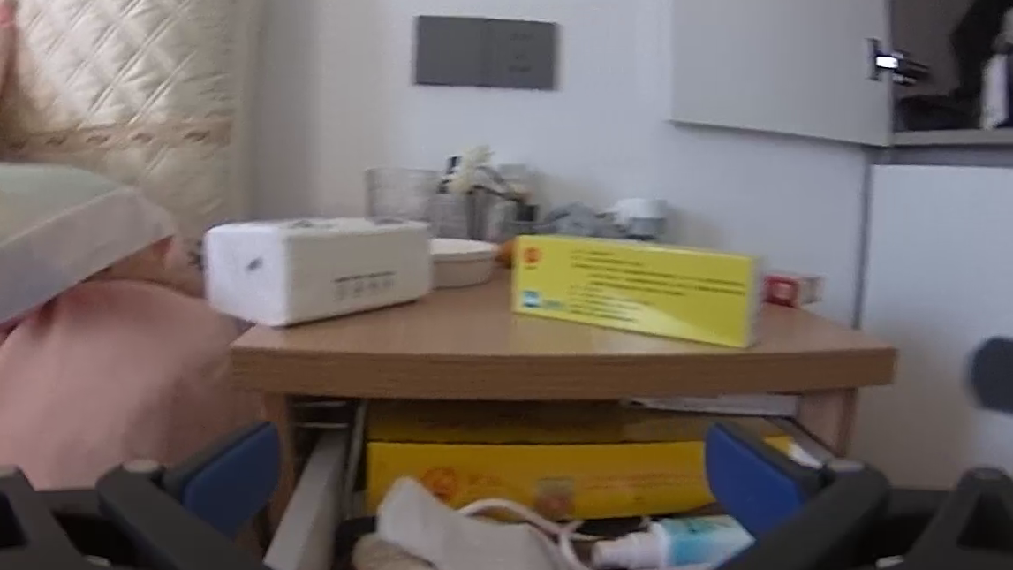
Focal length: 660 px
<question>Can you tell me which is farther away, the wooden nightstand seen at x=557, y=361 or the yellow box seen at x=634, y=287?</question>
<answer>yellow box</answer>
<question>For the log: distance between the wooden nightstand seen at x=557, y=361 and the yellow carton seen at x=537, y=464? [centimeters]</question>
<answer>6.9</answer>
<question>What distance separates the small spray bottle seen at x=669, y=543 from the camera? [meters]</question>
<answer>0.347</answer>
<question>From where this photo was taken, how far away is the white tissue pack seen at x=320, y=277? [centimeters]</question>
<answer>38.5</answer>
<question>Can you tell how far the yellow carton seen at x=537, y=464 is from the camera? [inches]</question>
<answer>14.5</answer>
